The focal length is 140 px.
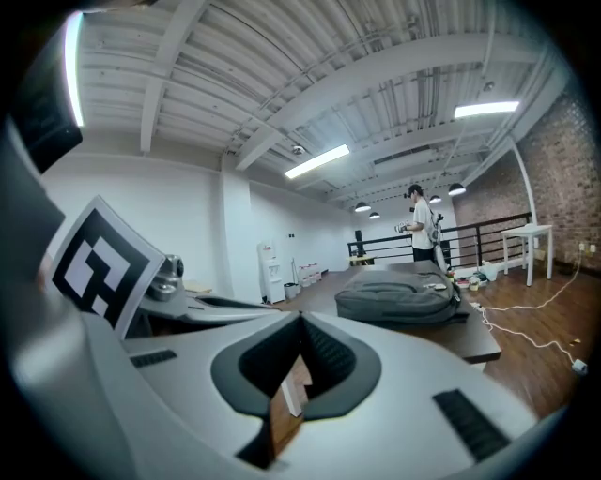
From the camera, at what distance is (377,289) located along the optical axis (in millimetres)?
436

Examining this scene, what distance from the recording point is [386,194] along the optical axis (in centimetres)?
510.7

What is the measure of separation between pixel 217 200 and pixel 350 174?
12.493 ft

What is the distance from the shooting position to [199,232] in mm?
2016

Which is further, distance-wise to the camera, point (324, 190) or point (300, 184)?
point (324, 190)

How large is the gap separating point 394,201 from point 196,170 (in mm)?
6337

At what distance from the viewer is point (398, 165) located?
2980 millimetres

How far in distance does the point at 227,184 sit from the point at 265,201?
40.54 inches

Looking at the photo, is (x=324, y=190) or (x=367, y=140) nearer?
(x=367, y=140)

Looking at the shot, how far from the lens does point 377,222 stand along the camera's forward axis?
17.812 feet

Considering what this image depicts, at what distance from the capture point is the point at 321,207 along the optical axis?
5.115m

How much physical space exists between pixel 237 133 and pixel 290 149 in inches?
43.24

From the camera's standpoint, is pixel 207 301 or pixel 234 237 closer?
pixel 207 301

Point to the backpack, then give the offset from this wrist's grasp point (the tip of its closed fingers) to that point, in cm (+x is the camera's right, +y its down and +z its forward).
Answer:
(399, 301), offset (30.8, 14.1, 24.7)

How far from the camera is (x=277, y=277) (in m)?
2.718

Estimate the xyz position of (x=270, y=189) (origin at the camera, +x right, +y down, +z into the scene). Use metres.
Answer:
(-0.722, -1.179, 3.338)

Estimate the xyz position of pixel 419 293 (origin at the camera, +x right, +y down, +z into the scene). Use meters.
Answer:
(0.367, 0.174, 0.340)

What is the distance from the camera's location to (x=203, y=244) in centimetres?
204.1
